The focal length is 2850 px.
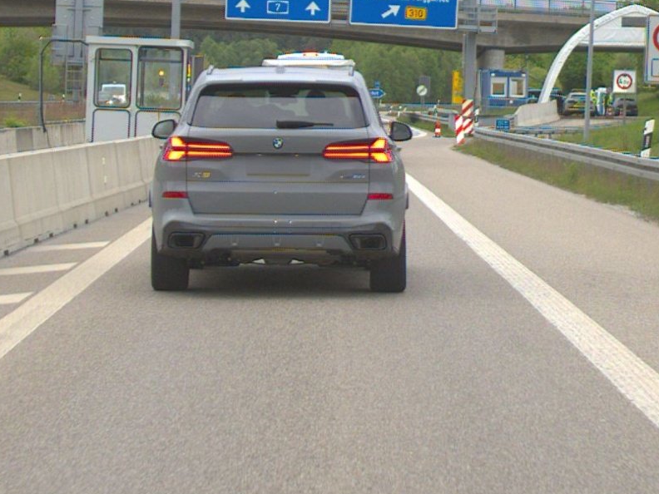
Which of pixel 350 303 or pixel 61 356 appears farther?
pixel 350 303

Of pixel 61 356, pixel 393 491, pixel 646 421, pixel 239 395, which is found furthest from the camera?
pixel 61 356

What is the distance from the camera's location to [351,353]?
673 inches

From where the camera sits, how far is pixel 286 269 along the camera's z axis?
2127cm

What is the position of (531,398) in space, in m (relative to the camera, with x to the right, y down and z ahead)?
(1.04, 0.78, 14.72)

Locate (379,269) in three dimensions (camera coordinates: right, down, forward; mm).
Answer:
(383, 171, 21687)

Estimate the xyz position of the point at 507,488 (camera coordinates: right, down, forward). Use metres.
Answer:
(0.71, 0.95, 11.29)

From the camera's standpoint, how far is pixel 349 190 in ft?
68.2

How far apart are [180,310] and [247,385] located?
210 inches

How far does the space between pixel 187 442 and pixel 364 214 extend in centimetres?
823

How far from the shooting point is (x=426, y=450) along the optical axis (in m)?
12.5

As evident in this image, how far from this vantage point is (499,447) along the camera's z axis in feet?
41.5

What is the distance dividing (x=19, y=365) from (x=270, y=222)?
15.9 feet

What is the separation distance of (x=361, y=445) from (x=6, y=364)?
12.7ft

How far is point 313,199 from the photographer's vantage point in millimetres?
20785

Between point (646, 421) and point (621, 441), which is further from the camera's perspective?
point (646, 421)

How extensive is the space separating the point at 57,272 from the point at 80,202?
7005 millimetres

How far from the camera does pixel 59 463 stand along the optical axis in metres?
12.0

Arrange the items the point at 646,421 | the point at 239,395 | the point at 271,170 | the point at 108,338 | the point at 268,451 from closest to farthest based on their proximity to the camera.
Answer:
the point at 268,451 < the point at 646,421 < the point at 239,395 < the point at 108,338 < the point at 271,170

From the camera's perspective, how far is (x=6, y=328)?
18.6 metres

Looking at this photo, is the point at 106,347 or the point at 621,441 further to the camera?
the point at 106,347

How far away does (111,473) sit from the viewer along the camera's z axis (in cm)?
1169

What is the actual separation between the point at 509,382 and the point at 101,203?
18363 mm
